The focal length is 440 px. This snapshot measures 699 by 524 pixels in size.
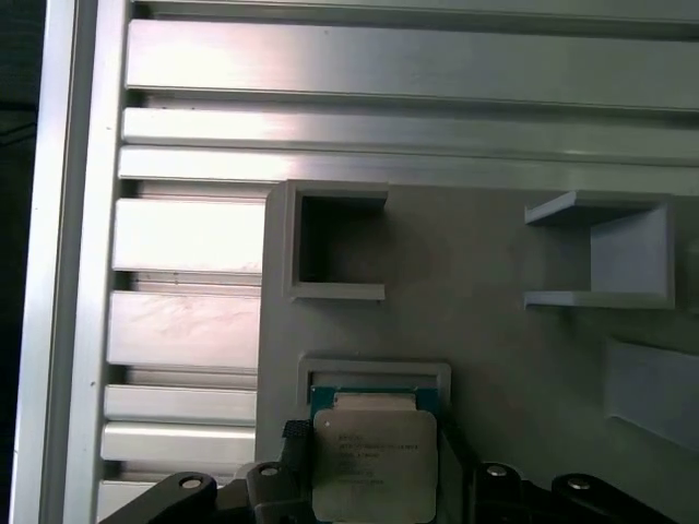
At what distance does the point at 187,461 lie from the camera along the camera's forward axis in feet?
0.59

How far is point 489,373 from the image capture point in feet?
0.58

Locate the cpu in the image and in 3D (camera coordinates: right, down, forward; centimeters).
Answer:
(375, 464), at (0.9, 6.6, 14.4)

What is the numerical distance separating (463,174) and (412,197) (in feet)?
0.09

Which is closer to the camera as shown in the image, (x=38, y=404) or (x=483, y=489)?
(x=483, y=489)

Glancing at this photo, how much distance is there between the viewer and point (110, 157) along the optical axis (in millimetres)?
187

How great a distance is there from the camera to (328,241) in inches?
6.97

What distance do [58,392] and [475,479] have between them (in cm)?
17.2

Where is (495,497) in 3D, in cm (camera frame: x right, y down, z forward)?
(3.5, 5.4, 10.1)

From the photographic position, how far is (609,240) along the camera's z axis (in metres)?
0.17

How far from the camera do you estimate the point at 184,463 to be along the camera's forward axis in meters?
0.18

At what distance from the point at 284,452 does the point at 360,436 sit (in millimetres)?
29

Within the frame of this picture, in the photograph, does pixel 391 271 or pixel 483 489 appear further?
pixel 391 271

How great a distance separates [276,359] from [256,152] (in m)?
0.09

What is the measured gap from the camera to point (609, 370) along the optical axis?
6.87 inches

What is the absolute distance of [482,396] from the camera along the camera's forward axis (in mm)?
175

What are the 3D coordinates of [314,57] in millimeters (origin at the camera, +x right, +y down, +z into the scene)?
(-15, -92, 189)

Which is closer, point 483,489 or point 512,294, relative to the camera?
point 483,489
